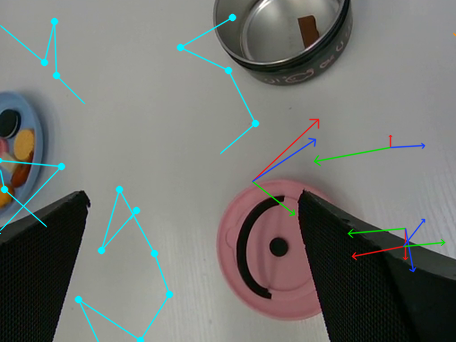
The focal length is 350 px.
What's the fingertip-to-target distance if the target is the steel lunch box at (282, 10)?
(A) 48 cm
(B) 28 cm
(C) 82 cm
(B) 28 cm
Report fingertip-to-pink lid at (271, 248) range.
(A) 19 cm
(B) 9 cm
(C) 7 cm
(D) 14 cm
(A) 19 cm
